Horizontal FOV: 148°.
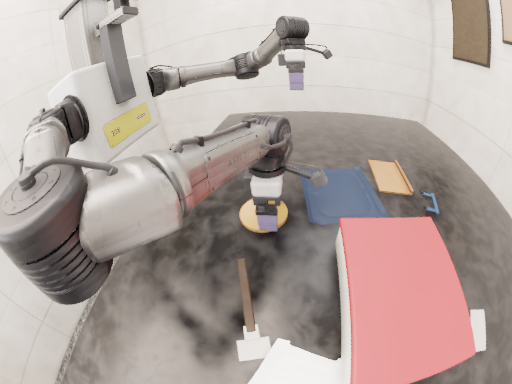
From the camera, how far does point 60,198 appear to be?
8.0cm

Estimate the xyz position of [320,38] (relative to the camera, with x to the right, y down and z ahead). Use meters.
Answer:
(0.565, -1.345, 1.304)

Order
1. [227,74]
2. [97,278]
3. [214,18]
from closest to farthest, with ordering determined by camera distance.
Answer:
[97,278]
[227,74]
[214,18]

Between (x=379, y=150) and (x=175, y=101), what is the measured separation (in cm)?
202.6

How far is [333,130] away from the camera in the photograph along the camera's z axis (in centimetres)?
81.7

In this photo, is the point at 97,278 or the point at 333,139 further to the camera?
the point at 333,139

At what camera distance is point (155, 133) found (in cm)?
197.8

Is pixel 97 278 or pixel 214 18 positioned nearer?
pixel 97 278

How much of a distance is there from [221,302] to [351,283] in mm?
211

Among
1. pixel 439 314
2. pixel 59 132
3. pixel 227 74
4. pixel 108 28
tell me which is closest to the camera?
pixel 439 314

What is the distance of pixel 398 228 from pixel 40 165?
470mm

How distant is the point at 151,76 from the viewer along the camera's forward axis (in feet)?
1.725

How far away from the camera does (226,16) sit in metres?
1.279

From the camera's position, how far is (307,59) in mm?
1456

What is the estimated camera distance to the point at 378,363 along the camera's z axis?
137 millimetres

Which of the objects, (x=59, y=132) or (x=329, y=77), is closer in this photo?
(x=59, y=132)

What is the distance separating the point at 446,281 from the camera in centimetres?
18.6

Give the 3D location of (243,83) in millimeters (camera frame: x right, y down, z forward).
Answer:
(-120, -1039, 1698)

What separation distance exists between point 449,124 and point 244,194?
1965 millimetres

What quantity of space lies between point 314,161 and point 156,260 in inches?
21.02

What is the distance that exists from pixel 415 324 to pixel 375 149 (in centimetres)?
65.0

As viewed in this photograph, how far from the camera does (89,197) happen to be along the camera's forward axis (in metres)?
0.105

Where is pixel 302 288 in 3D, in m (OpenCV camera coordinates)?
(0.079, 0.165, 0.304)
